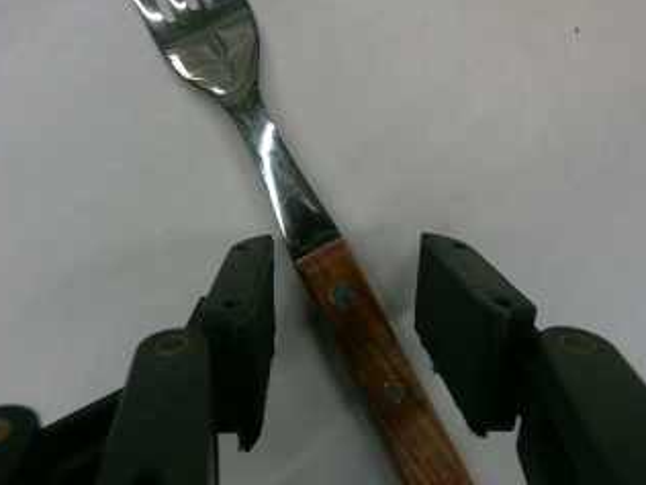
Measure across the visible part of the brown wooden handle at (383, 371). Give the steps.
Real span ≈ 1.2 cm
Endpoints: (360, 383), (406, 360)
Span in pixels = sqrt((406 - 360)^2 + (383 - 360)^2) = 51 px
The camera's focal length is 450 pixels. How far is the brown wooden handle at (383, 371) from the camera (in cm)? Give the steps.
Depth = focal length * real span / span in pixels = 450 * 1.2 / 51 = 10.6 cm
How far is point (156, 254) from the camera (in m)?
0.111
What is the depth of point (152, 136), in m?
0.109
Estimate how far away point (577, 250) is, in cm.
11.5
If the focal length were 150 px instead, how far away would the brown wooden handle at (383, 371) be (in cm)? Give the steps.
Depth = focal length * real span / span in pixels = 150 * 1.2 / 51 = 3.5 cm
